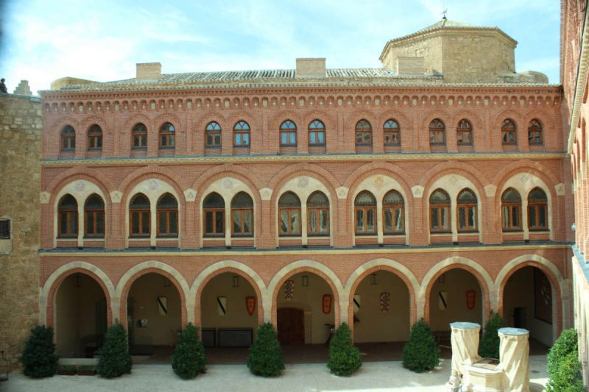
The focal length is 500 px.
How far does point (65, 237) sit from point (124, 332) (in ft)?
16.7

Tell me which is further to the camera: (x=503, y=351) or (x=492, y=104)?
(x=492, y=104)

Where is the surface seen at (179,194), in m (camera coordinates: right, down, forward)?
(-5.11, -0.07, 22.02)

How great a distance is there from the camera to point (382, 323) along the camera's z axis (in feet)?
82.4

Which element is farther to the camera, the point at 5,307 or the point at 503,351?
the point at 5,307

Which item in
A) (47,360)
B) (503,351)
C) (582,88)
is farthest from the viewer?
(47,360)

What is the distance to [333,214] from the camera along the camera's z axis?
2177 centimetres

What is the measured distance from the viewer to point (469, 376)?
685 inches

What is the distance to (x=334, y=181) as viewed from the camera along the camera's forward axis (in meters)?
21.8

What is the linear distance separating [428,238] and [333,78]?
28.2 ft

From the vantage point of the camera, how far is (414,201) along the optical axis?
21797 millimetres

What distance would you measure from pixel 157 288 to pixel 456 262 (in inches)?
572

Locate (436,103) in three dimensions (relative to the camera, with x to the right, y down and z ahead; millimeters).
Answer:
(6282, -4091, 21891)

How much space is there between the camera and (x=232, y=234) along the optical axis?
21938 millimetres

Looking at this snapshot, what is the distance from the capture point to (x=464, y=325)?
18.7m

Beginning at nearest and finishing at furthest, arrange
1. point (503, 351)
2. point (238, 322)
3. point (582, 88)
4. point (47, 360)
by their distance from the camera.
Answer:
1. point (582, 88)
2. point (503, 351)
3. point (47, 360)
4. point (238, 322)

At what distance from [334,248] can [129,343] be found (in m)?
11.8

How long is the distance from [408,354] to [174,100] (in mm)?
14746

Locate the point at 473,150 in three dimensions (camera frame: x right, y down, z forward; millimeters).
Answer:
(7946, -2032, 22094)

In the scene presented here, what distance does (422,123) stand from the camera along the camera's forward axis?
72.1 feet

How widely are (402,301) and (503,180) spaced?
7789 millimetres

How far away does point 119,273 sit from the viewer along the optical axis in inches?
856

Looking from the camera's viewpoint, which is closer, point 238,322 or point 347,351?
point 347,351
